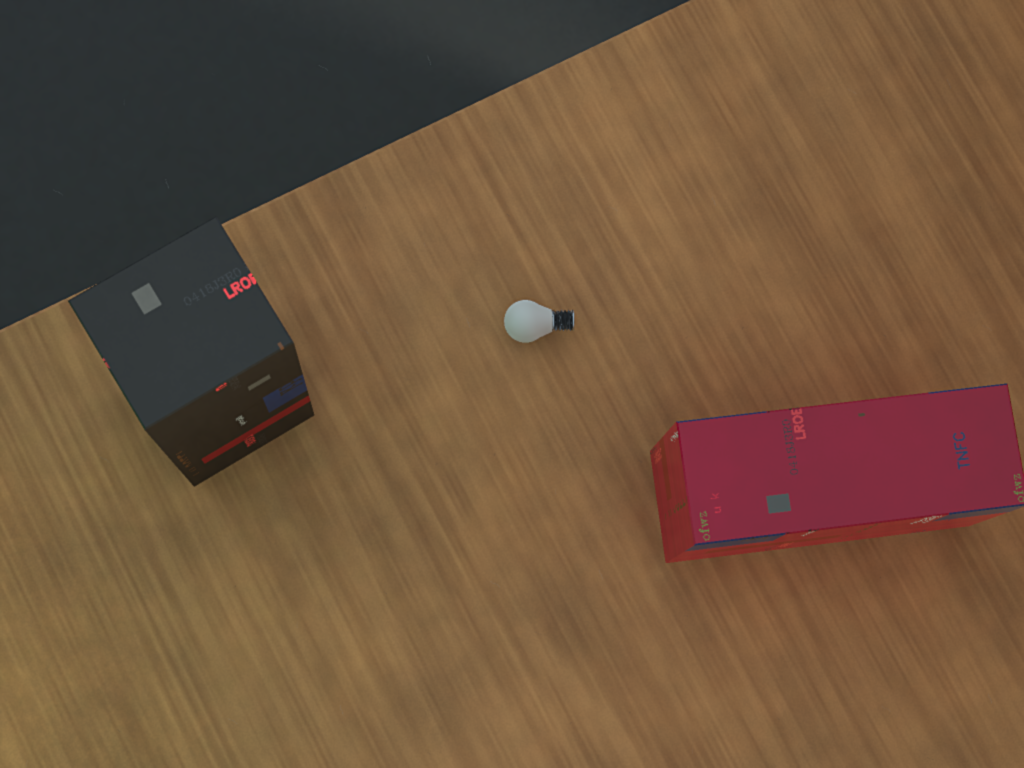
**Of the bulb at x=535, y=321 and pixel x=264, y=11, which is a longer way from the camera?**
Between the bulb at x=535, y=321 and pixel x=264, y=11, the greater distance from the camera belongs to pixel x=264, y=11.

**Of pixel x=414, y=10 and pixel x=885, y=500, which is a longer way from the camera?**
Between pixel x=414, y=10 and pixel x=885, y=500, the greater distance from the camera belongs to pixel x=414, y=10.

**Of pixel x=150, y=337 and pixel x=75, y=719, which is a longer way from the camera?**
Between pixel x=150, y=337 and pixel x=75, y=719, the greater distance from the camera belongs to pixel x=75, y=719.

